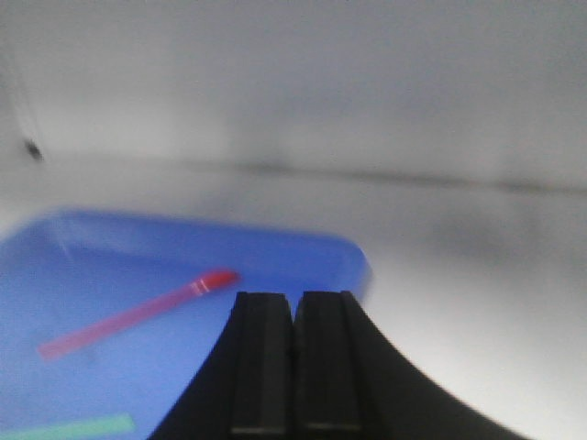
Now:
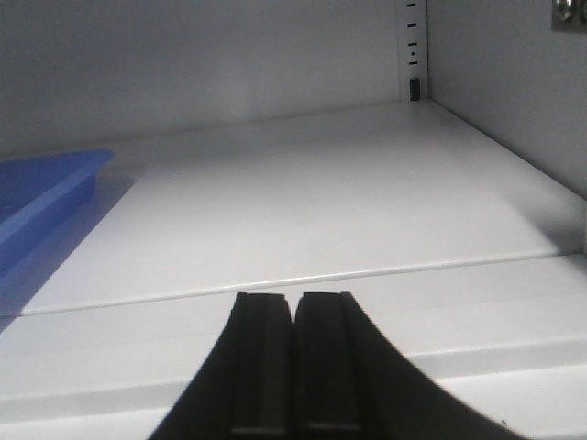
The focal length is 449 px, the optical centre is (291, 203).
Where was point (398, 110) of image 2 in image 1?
out of view
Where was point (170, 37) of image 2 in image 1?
[428, 91]
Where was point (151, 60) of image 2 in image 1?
[400, 111]
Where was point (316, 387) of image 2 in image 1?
on the gripper
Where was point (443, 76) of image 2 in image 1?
out of view
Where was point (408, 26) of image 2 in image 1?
out of view
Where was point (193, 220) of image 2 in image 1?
hidden
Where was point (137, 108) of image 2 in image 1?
[369, 154]
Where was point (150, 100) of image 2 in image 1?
[386, 149]
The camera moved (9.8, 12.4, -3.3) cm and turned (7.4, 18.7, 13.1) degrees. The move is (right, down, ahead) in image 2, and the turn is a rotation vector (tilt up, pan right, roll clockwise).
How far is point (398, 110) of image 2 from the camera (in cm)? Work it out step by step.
Same point in image 1: out of view, so can't triangulate
Depth by eye ≈ 48.5 cm
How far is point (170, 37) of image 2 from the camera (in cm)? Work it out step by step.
Same point in image 1: (428, 91)
Lens distortion: small
Without the rotation = (428, 91) rotated by (-7.4, -18.7, -13.1) degrees = (256, 144)
Shift in y = 144 − 37 = 107 px
Pixels from centre = 144 − 203 = -59 px
Depth = (focal length × move down − pixels from centre × move ahead) ÷ shift = (449 × 12.4 − (-59) × (-3.3)) ÷ 107 = (5567.6 − 194.7) ÷ 107 = 5372.9 ÷ 107 = 50.2 cm
